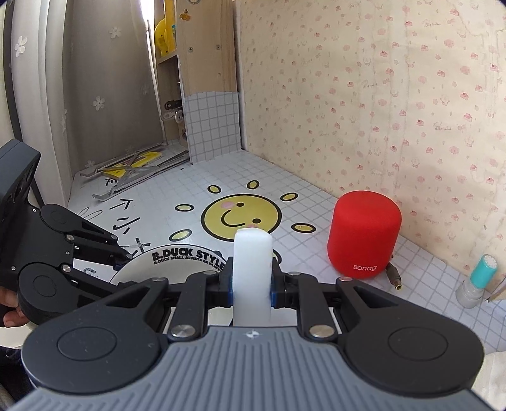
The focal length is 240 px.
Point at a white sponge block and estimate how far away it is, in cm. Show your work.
Pixel: (252, 271)
Opposite edges: (232, 276), (271, 277)
Apparent size = √((271 - 232)² + (277 - 276)²) = 39 px
Physical size ≈ 1.7 cm
Distance = focal length · physical size / apparent size = 240 · 1.7 / 39 = 10.5 cm
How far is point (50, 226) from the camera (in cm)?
14.7
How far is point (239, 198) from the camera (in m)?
0.399
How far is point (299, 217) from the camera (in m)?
0.348
